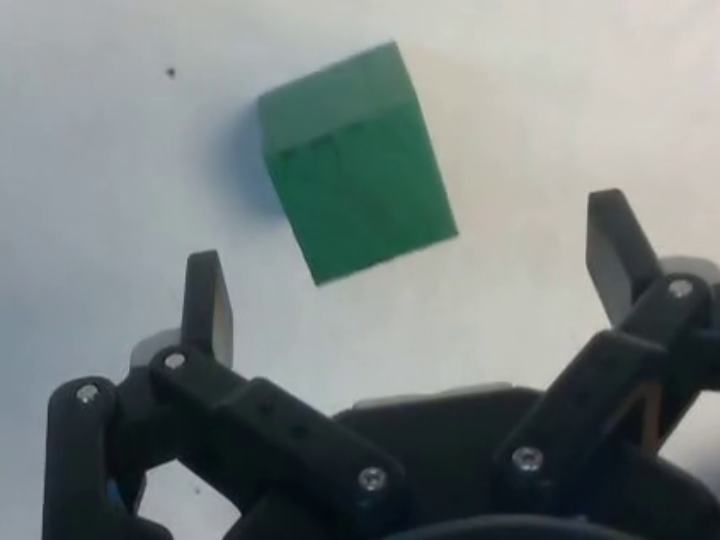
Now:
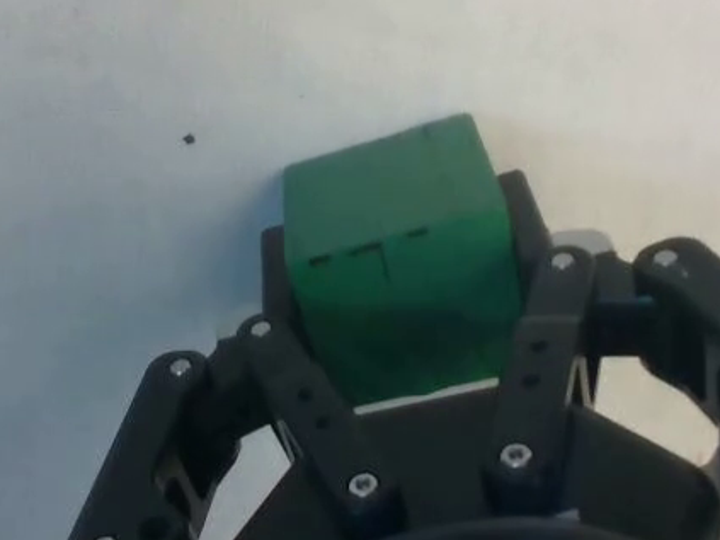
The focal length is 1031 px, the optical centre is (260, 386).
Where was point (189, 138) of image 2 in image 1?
[171, 71]
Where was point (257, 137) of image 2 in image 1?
[224, 70]
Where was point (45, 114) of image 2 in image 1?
[62, 51]
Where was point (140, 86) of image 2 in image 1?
[135, 29]
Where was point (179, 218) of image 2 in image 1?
[164, 136]
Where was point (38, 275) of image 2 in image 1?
[53, 181]
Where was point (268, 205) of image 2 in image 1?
[232, 125]
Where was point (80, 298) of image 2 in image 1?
[86, 201]
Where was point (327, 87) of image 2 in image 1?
[276, 32]
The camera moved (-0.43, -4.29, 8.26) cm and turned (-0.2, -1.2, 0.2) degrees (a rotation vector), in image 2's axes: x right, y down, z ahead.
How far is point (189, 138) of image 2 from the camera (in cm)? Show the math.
Match in image 1: (171, 71)
Lens distortion: small
Without the rotation = (171, 71) rotated by (0.2, 1.2, -0.2) degrees = (192, 68)
Parallax in y = 68 - 138 = -70 px
Pixels from centre = 68 - 386 = -318 px
Depth = (focal length * move down - pixels from centre * move ahead) / parallax = (1031 * (-4.29) - (-318) * 8.26) / (-70) = (-4422.99 - (-2626.68)) / (-70) = -1796.31 / (-70) = 25.7 cm
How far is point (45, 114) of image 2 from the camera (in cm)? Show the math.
Match in image 1: (62, 51)
Lens distortion: small
Without the rotation = (62, 51) rotated by (0.2, 1.2, -0.2) degrees = (83, 49)
Parallax in y = 49 - 114 = -65 px
Pixels from centre = 49 - 386 = -337 px
Depth = (focal length * move down - pixels from centre * move ahead) / parallax = (1031 * (-4.29) - (-337) * 8.26) / (-65) = (-4422.99 - (-2783.62)) / (-65) = -1639.37 / (-65) = 25.2 cm
